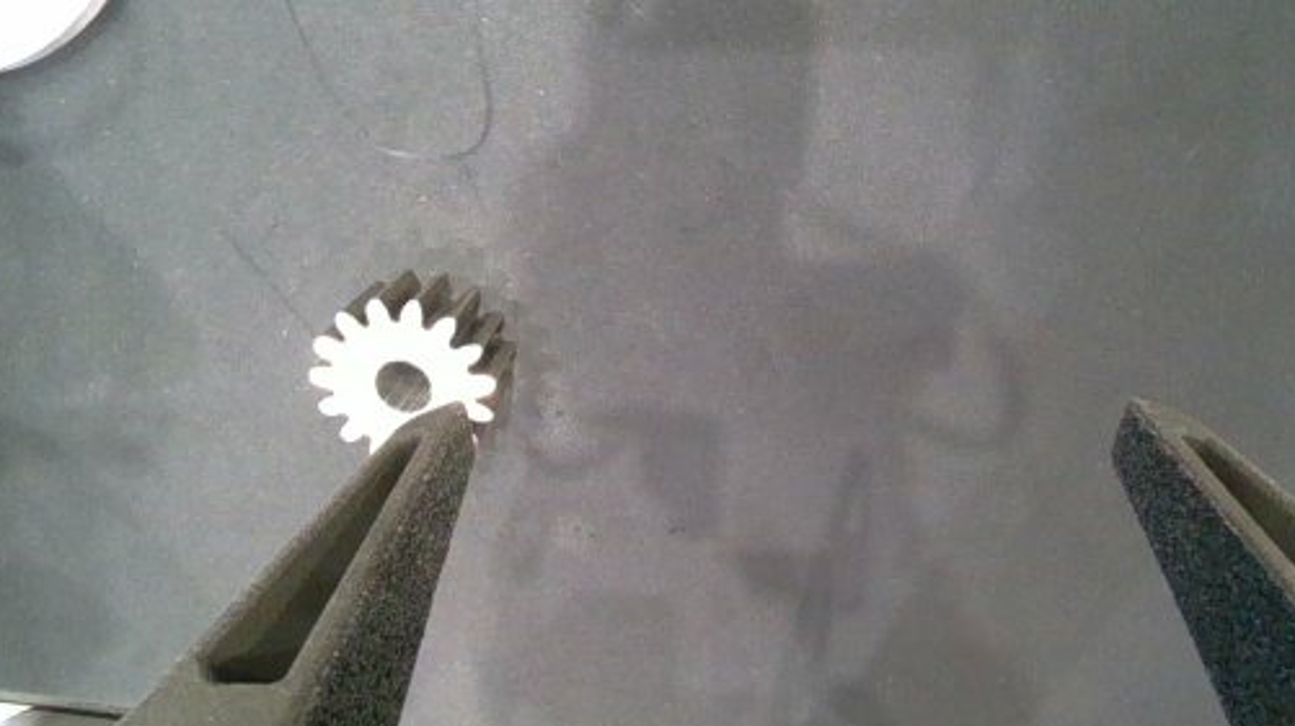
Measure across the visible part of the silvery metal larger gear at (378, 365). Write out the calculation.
Real size: about 5.2 cm
Endpoints: (313, 382), (498, 335)
Apparent size = sqrt((498 - 313)^2 + (382 - 335)^2) = 191 px
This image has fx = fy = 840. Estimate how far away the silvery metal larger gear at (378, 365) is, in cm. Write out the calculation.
Depth = focal length * real size / apparent size = 840 * 5.2 / 191 = 22.9 cm
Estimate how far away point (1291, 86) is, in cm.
23.0
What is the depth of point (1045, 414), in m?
0.275
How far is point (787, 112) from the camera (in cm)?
23.1
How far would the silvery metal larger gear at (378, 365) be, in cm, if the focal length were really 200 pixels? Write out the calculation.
Depth = focal length * real size / apparent size = 200 * 5.2 / 191 = 5.4 cm
